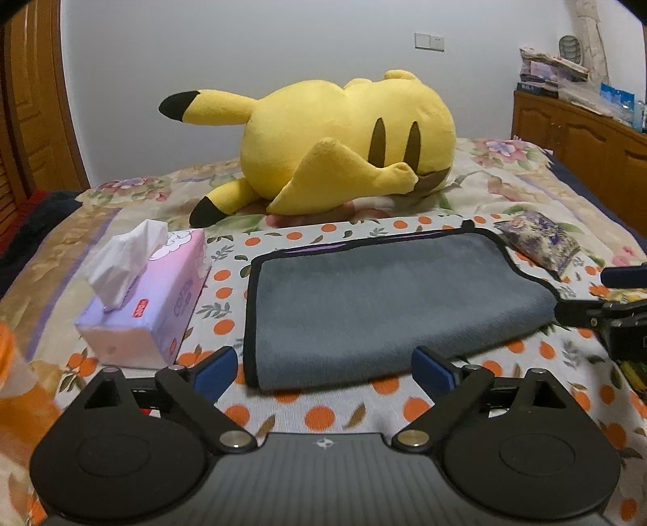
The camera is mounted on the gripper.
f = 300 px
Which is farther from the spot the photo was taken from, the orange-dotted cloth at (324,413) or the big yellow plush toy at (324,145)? big yellow plush toy
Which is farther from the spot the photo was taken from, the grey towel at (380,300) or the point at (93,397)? grey towel at (380,300)
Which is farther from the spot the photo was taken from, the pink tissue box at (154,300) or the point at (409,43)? point at (409,43)
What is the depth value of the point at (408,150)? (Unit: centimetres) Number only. 44.3
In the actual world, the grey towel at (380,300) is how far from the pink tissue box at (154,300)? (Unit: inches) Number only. 7.8
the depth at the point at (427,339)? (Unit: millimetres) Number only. 221
